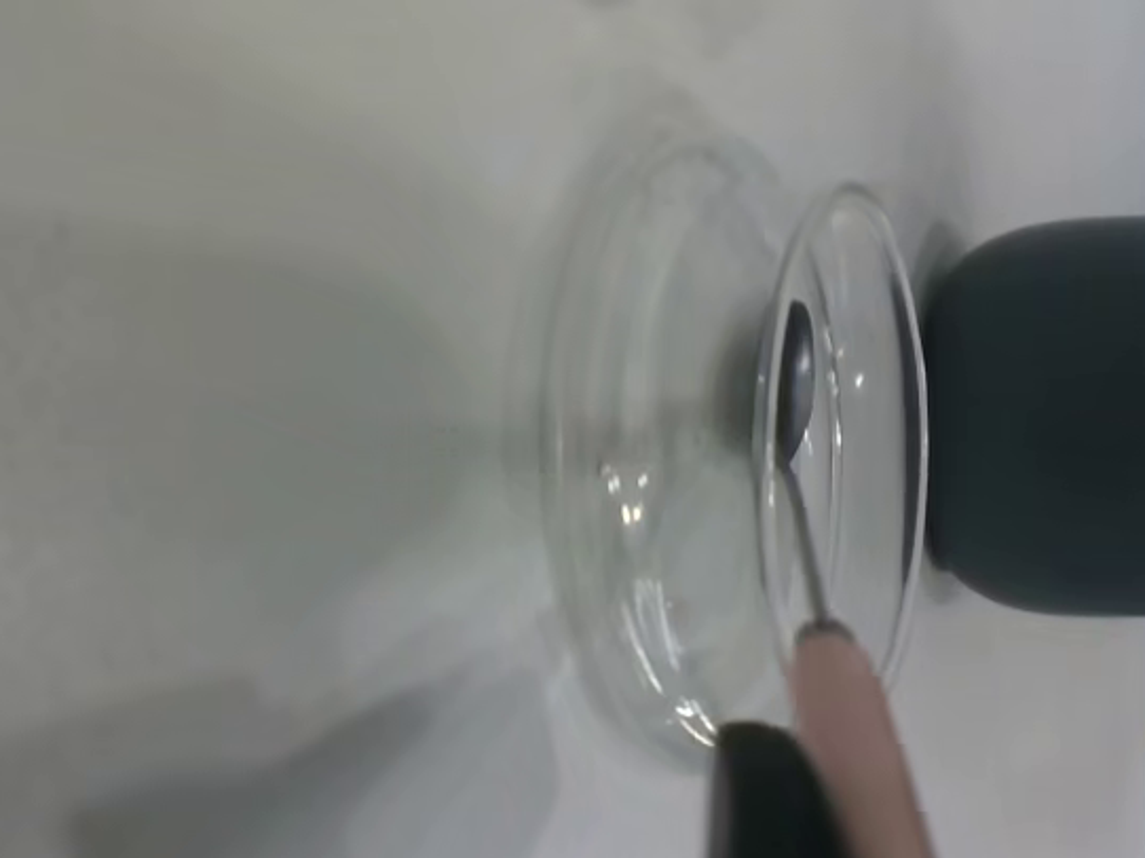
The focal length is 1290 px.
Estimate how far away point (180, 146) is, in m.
0.10
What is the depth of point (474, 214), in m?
0.14
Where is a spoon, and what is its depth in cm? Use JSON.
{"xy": [795, 370], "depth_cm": 21.9}
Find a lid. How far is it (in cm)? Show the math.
Location: (664, 275)
Opposite edges: (707, 745), (726, 135)
Size in the image = sqrt((726 - 707)^2 + (745 - 135)^2) = 610 px
True size: about 9.4 cm
Depth = focal length * true size / size in the image = 1290 * 9.4 / 610 = 19.9 cm
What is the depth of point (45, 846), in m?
0.09
